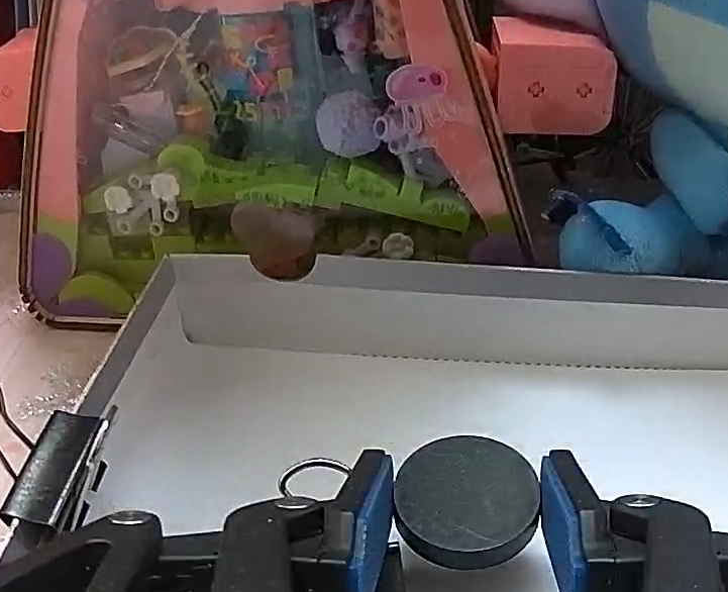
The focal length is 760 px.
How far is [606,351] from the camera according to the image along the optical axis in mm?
225

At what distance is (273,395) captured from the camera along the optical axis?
0.222 metres

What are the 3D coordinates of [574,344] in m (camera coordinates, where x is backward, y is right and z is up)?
(-0.225, 0.064, -0.015)

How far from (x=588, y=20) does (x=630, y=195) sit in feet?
0.203

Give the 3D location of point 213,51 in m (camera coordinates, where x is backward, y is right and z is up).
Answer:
(-0.223, -0.048, 0.075)

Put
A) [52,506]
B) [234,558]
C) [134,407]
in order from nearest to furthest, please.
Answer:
[234,558]
[52,506]
[134,407]

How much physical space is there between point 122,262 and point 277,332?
61 mm

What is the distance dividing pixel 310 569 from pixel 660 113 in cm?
20.0

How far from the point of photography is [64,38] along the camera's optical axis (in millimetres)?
206

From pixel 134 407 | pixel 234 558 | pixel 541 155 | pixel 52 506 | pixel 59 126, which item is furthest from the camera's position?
pixel 541 155

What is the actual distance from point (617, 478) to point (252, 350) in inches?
4.63

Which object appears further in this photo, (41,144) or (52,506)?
(41,144)

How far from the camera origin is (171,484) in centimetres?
19.3

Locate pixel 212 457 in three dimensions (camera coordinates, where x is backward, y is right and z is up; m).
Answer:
(-0.203, -0.043, -0.044)

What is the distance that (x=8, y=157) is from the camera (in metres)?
0.331

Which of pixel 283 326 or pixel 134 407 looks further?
pixel 283 326

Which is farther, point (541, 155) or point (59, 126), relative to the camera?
point (541, 155)

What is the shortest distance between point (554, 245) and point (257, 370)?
4.00 inches

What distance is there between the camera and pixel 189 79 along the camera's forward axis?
0.228 meters

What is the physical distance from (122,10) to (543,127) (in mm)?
142

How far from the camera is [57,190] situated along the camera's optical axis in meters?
0.237

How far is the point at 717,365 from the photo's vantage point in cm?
22.3

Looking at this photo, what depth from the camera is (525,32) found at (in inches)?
9.43
